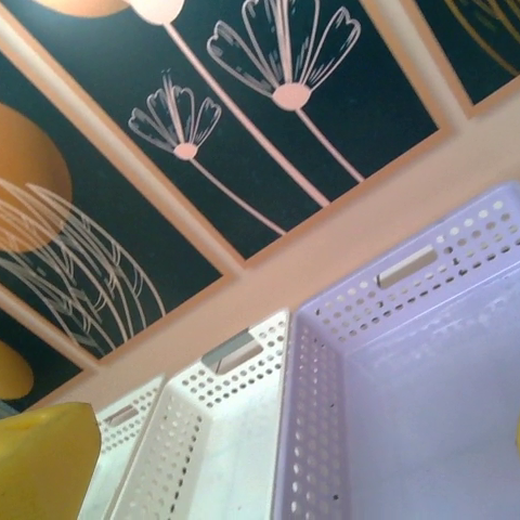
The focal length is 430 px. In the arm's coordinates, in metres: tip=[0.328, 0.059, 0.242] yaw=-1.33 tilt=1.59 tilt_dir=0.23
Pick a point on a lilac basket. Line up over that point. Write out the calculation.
Lilac basket: pixel (496, 309)
Going straight down, the gripper lands: below the image
Error right in the image ≈ 0.057 m
Error up in the image ≈ 0.268 m
Image right, in the arm's axes = (cos(yaw), sin(yaw)) = (cos(-1.33), sin(-1.33)) = (0.238, -0.971)
Image up, in the arm's axes = (-sin(yaw), cos(yaw)) = (0.971, 0.238)
Move = error right × image right + error up × image up = 0.057 × (0.238, -0.971) + 0.268 × (0.971, 0.238) = (0.274, 0.008) m
Goal = tip + move = (0.328, 0.059) + (0.274, 0.008) = (0.602, 0.067) m
Distance to move = √(0.274² + 0.008²) = 0.274 m
Lined up already (within 0.02 m)? 0.274 ≥ 0.02, so no
